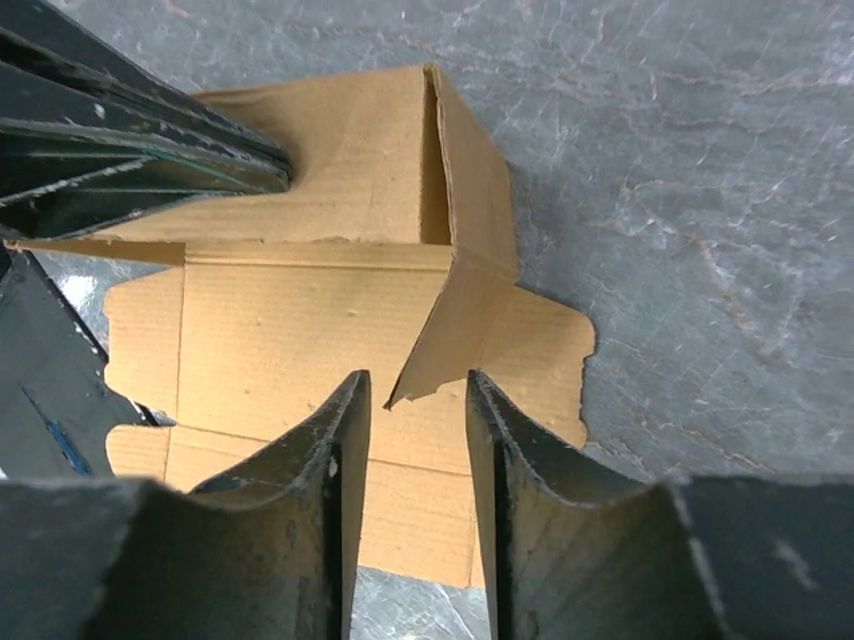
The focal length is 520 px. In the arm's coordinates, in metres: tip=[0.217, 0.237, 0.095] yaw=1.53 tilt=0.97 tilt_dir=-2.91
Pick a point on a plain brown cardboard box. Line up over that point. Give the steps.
Plain brown cardboard box: pixel (378, 267)
Spot straight below the gripper: (435, 380)
Error right in the image ≈ -0.051 m
Error up in the image ≈ 0.047 m
Image right, in the arm's axes = (cos(yaw), sin(yaw)) = (cos(1.53), sin(1.53)) = (0.041, 0.999)
Image up, in the arm's axes = (-sin(yaw), cos(yaw)) = (-0.999, 0.041)
Move = error right * image right + error up * image up = -0.051 * (0.041, 0.999) + 0.047 * (-0.999, 0.041) = (-0.049, -0.049) m
Target = tip + move = (0.217, 0.237) + (-0.049, -0.049) = (0.168, 0.188) m
Distance to move = sqrt((-0.049)^2 + (-0.049)^2) = 0.069 m
Lined up already (within 0.02 m)? 0.069 >= 0.02, so no
